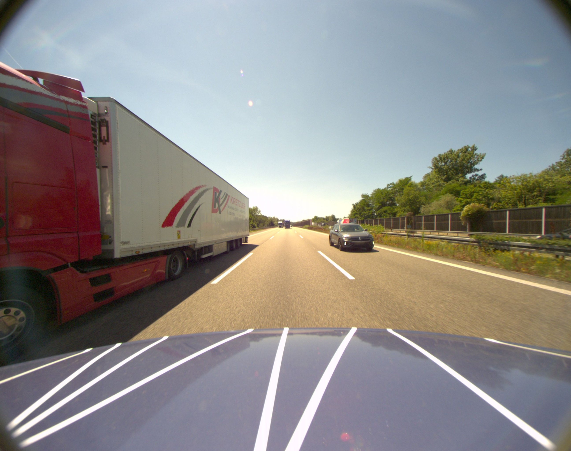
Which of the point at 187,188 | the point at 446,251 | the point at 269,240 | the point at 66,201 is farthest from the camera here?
the point at 269,240

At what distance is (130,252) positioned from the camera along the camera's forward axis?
13.6 ft

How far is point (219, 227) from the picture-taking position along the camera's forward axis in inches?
379

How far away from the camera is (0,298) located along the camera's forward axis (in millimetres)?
2407

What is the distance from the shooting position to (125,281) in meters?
4.05

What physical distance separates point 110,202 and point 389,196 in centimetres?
7003

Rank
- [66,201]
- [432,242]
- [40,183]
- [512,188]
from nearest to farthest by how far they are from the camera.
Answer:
[40,183]
[66,201]
[432,242]
[512,188]

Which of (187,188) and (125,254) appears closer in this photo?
(125,254)

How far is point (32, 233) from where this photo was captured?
103 inches

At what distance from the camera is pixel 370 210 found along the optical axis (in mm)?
72062

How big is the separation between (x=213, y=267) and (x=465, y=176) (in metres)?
81.7

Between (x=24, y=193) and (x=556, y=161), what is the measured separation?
102636mm

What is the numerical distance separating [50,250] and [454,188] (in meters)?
61.8

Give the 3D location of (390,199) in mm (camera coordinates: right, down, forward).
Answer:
(32499, -8813, 62516)

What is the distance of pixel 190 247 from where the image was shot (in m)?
6.78

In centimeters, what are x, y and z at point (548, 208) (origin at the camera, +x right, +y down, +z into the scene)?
(2872, -213, 2198)

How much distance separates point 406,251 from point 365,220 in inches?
2648

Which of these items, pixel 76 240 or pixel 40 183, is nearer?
pixel 40 183

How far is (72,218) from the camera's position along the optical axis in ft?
10.2

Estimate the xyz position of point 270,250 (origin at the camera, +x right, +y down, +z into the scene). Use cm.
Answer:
(-104, 148, 1304)

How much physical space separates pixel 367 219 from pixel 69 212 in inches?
3025

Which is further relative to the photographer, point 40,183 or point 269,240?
point 269,240

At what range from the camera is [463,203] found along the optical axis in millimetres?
35956
